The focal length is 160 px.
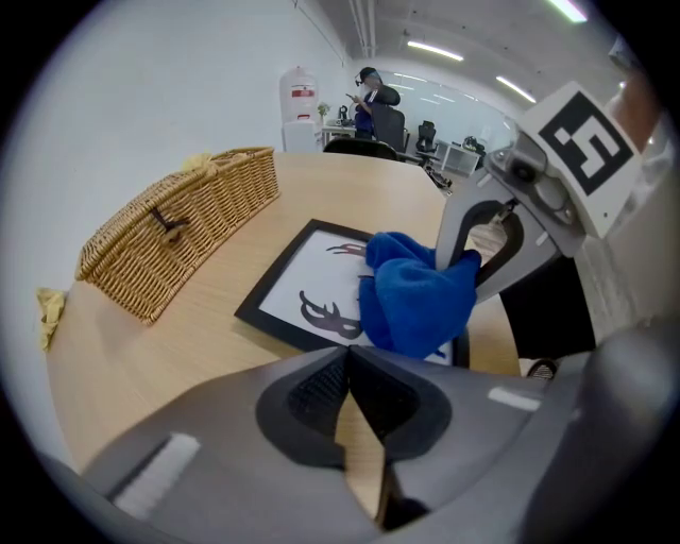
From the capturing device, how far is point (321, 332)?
124mm

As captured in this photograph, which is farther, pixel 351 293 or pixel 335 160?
pixel 335 160

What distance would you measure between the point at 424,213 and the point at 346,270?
212 mm

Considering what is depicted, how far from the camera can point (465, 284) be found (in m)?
0.096

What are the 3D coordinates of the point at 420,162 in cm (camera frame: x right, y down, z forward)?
(52.8, -73.7, 88.1)

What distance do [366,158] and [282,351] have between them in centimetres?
61.8

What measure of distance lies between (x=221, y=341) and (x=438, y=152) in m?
5.347

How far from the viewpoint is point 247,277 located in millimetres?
161

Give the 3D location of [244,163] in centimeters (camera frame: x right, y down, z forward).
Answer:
(-13.4, -15.3, 17.8)

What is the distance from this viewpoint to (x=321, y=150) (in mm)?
1426

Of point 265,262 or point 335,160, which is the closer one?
point 265,262

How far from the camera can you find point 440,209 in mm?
286

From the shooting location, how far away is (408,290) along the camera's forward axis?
0.288ft

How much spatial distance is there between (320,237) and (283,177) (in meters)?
0.263

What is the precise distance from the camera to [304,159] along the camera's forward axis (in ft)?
1.491

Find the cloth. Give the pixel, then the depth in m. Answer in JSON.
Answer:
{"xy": [413, 298], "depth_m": 0.086}

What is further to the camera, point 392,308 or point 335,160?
point 335,160

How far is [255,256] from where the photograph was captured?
0.592ft
